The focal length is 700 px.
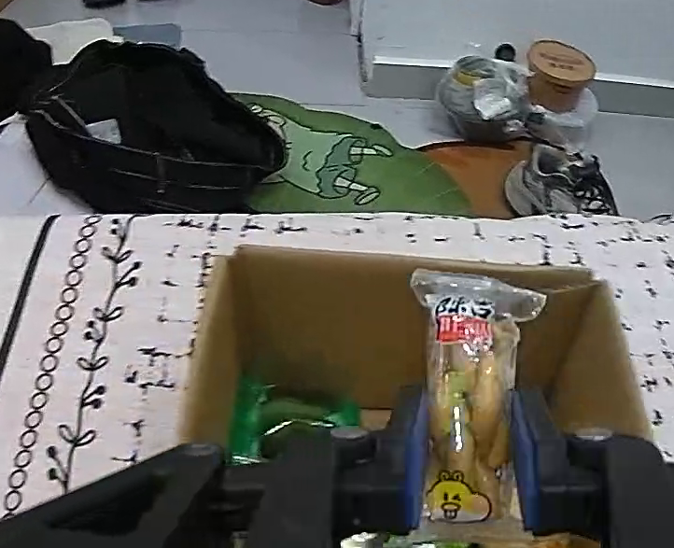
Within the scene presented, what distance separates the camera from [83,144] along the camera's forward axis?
86.5 cm

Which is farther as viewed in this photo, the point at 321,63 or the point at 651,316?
the point at 321,63

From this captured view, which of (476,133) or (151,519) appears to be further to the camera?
(476,133)

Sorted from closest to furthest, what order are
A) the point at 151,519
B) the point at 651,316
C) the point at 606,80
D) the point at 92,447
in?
the point at 151,519 → the point at 92,447 → the point at 651,316 → the point at 606,80

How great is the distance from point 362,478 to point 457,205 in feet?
3.480

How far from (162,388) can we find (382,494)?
25.7 centimetres

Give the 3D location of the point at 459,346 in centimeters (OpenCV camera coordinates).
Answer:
(2.6, 1.6, 14.6)

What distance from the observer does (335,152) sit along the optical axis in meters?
1.234

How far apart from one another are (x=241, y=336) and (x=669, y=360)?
0.235m

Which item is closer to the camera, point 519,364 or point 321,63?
point 519,364

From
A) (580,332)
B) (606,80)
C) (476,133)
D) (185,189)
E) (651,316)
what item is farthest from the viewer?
(606,80)

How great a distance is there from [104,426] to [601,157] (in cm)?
121.1

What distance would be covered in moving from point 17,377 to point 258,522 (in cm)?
30.1

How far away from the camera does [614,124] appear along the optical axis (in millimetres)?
1388

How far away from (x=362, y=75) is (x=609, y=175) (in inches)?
21.48

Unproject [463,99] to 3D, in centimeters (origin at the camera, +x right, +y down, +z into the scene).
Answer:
(22.3, -31.5, 121.2)

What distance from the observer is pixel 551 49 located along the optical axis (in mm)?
1241

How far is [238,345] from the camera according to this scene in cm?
29.1

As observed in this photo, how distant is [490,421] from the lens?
137 millimetres

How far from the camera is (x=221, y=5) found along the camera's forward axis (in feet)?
5.341

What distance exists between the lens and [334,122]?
1300 mm

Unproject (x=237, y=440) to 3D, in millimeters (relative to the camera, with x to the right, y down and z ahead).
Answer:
(-42, 68, 280)

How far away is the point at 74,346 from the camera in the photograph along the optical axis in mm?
350
